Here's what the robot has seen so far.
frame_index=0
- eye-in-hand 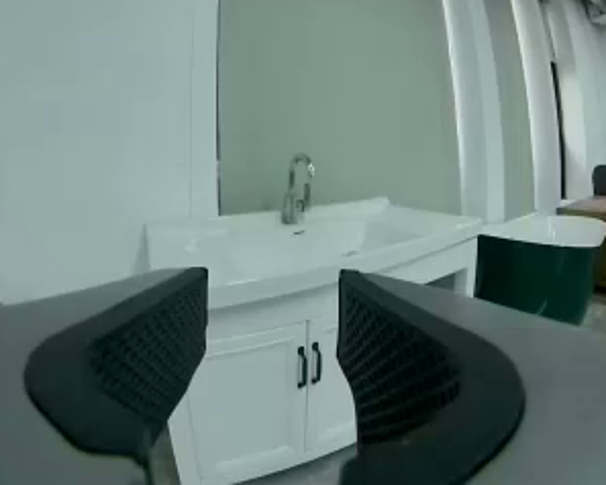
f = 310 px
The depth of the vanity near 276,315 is 73.6 centimetres.
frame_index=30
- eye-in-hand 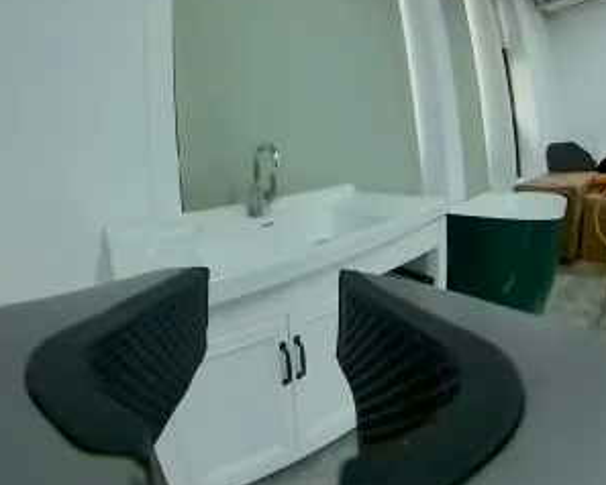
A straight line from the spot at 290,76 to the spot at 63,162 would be 100.7 centimetres long.
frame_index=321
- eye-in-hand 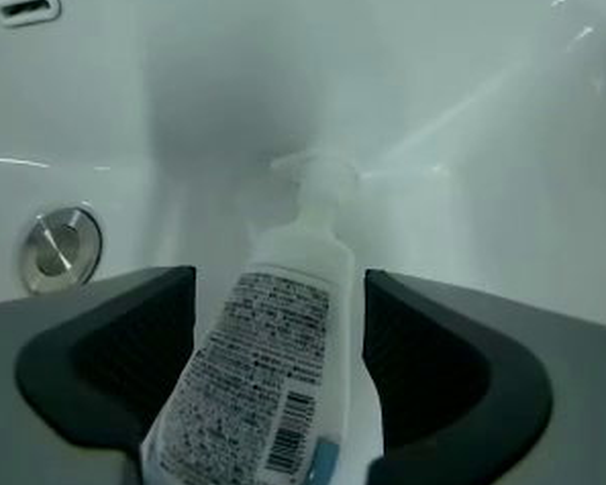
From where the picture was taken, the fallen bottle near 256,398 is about 10.4 centimetres away.
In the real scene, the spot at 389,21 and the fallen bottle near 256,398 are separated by 16.0 centimetres, point to point.
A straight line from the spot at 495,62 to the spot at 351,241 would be 12.1 centimetres long.
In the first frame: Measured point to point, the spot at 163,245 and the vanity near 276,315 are 42.3 centimetres apart.
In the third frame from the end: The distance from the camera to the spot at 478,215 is 186.0 centimetres.
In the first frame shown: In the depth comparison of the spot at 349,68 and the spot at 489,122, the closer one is the spot at 349,68.
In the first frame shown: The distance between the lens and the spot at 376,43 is 136.9 centimetres.
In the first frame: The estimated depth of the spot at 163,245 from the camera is 91.4 centimetres.
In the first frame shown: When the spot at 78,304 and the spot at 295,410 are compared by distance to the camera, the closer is the spot at 78,304.
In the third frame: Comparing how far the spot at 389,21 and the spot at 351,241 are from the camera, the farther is the spot at 351,241.
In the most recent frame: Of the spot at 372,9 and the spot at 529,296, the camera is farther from the spot at 529,296.
